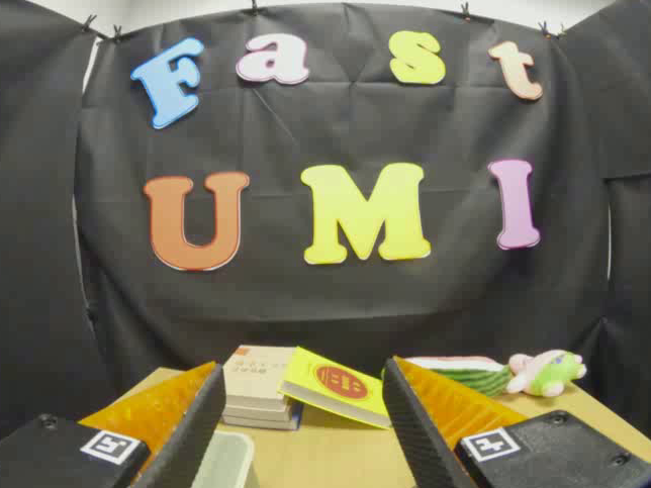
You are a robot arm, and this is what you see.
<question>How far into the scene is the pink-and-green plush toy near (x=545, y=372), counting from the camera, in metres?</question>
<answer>About 0.591 m</answer>
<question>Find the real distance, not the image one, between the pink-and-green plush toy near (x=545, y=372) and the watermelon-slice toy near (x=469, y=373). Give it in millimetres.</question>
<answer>About 209 mm</answer>
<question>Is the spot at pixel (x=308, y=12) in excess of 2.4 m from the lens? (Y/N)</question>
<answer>N</answer>
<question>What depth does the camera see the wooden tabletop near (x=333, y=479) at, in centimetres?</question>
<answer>About 43.5 cm</answer>
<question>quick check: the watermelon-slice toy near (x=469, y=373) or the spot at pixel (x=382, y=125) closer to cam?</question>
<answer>The watermelon-slice toy near (x=469, y=373)</answer>
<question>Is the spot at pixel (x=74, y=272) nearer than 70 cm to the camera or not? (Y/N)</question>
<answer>N</answer>
